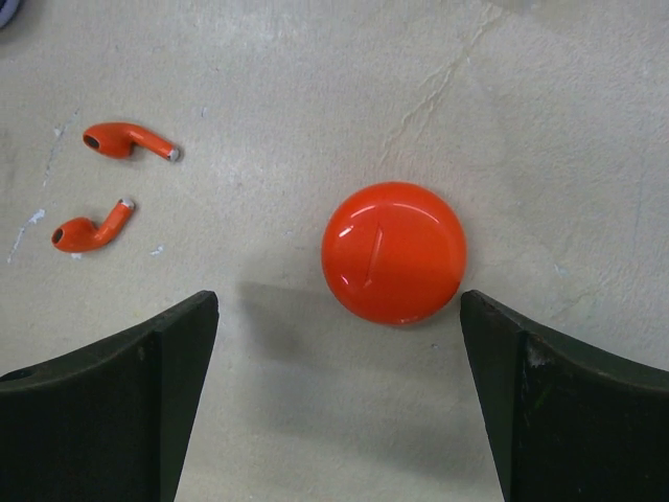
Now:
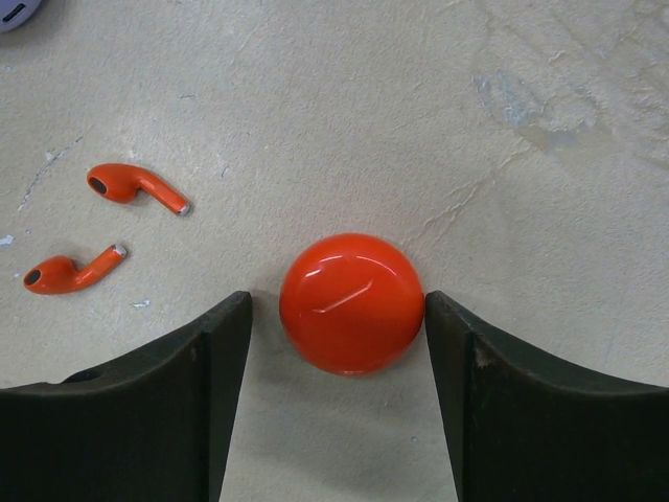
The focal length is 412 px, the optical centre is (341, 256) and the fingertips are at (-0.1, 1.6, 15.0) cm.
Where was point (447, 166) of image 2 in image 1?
[416, 55]
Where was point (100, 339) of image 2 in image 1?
[129, 289]
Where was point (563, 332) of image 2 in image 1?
[580, 207]
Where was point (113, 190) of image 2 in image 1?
[106, 146]
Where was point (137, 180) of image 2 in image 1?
[127, 134]
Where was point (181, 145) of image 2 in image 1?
[161, 95]
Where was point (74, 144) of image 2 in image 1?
[75, 116]
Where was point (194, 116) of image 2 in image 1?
[167, 65]
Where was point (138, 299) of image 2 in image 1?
[153, 247]
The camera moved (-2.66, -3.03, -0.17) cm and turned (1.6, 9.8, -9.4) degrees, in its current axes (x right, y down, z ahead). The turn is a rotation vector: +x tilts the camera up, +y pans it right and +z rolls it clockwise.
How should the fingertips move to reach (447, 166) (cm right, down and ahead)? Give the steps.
Same point in image 1: (416, 55)
Lens distortion: small
Corrected for the turn = (416, 55) rotated by (-1.6, -9.8, 9.4) degrees = (374, 82)
Parallax in y = 82 − 166 = -84 px
Pixels from centre = 82 − 256 = -174 px
Depth = (focal length × move down − pixels from centre × move ahead) ÷ parallax = (412 × (-3.03) − (-174) × (-0.17)) ÷ (-84) = (-1248.36 − 29.58) ÷ (-84) = -1277.94 ÷ (-84) = 15.2 cm
Right of the camera = (x − centre x) × depth ÷ focal length = (447 − 341) × 15.2 ÷ 412 = 3.9 cm
Down from the camera = (y − centre y) × depth ÷ focal length = (166 − 256) × 15.2 ÷ 412 = -3.3 cm
From the fingertips = (right, down, depth) − fingertips = (3.9, -3.3, 15.2) − (-0.1, 1.6, 15.0) = (4.0, -4.9, 0.2) cm
Between the fingers? no
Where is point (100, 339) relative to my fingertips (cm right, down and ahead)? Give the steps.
Same point in image 1: (129, 289)
Lens distortion: small
Corrected for the turn = (129, 289) rotated by (-1.6, -9.8, 9.4) degrees = (26, 260)
Parallax in y = 260 − 339 = -79 px
Pixels from centre = 260 − 256 = 4 px
Depth = (focal length × move down − pixels from centre × move ahead) ÷ parallax = (412 × (-3.03) − 4 × (-0.17)) ÷ (-79) = (-1248.36 − (-0.68)) ÷ (-79) = -1247.68 ÷ (-79) = 15.8 cm
Right of the camera = (x − centre x) × depth ÷ focal length = (100 − 341) × 15.8 ÷ 412 = -9.2 cm
Down from the camera = (y − centre y) × depth ÷ focal length = (339 − 256) × 15.8 ÷ 412 = 3.2 cm
From the fingertips = (right, down, depth) − fingertips = (-9.2, 3.2, 15.8) − (-0.1, 1.6, 15.0) = (-9.1, 1.6, 0.8) cm
Between the fingers? no
